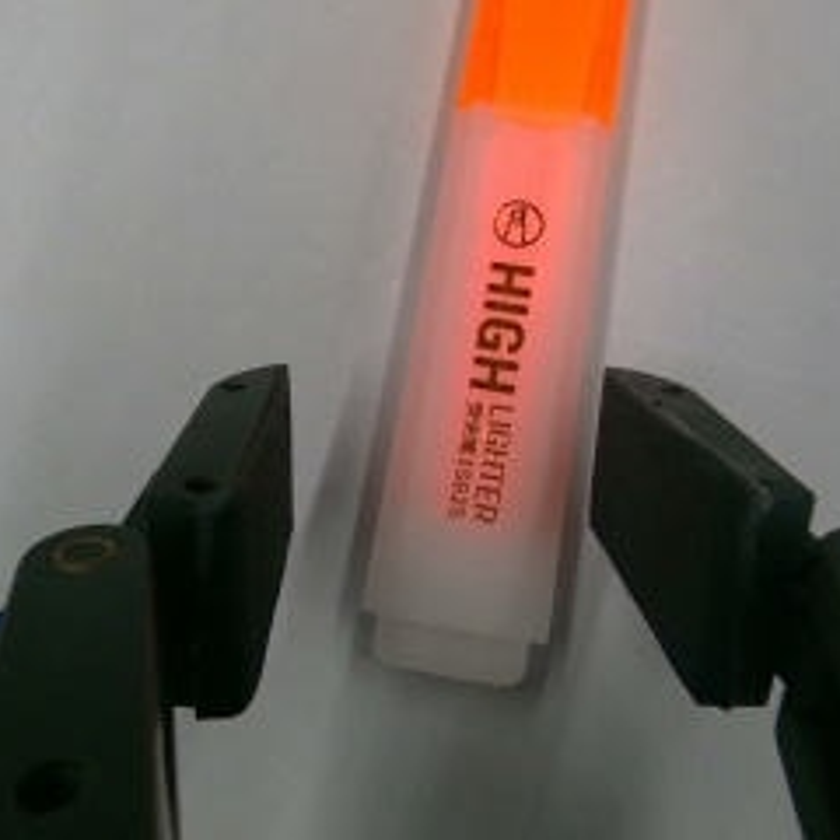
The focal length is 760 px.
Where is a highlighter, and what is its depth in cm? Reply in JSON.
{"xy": [463, 551], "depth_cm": 9.4}
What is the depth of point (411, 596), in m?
0.098
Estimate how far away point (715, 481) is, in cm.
7.6
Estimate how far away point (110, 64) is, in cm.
13.2
